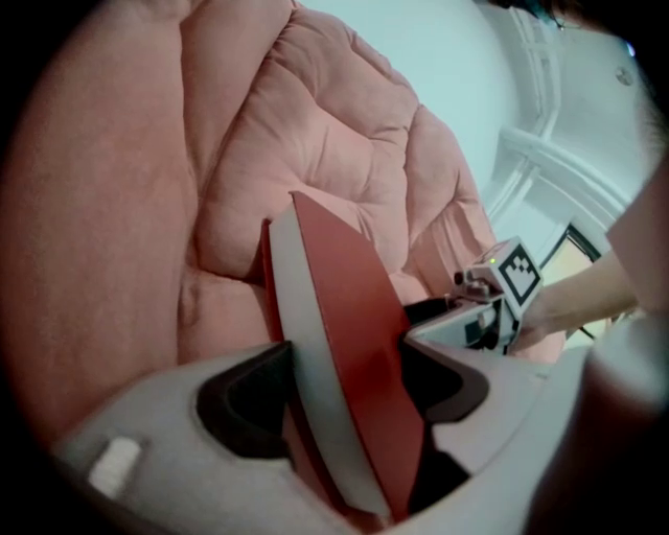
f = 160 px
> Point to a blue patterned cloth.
blue patterned cloth not visible
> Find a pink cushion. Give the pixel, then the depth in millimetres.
x=314, y=136, 178 millimetres
